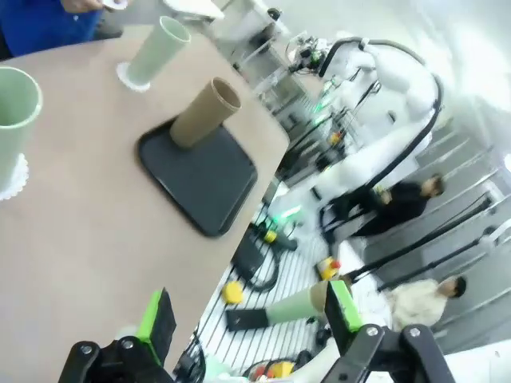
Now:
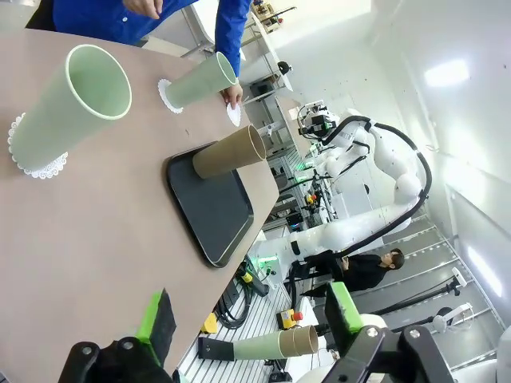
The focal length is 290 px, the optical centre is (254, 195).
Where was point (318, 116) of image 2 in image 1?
[305, 49]
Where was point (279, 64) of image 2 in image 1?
[269, 11]
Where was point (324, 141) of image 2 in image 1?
[319, 73]
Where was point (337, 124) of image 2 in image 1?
[327, 51]
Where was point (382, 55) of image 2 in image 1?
out of view
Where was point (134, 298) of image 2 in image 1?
[123, 291]
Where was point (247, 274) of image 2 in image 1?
[270, 232]
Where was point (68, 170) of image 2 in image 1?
[32, 182]
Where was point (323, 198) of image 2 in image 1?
[350, 133]
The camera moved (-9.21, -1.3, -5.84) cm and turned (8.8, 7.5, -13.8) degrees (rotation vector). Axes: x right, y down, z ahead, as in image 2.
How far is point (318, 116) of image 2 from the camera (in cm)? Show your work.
Match in image 1: (305, 49)
Lens distortion: too large to triangulate
Depth by eye ≈ 109.4 cm
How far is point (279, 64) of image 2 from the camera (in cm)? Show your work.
Match in image 1: (269, 11)
Lens distortion: too large to triangulate
Depth by eye ≈ 350.5 cm
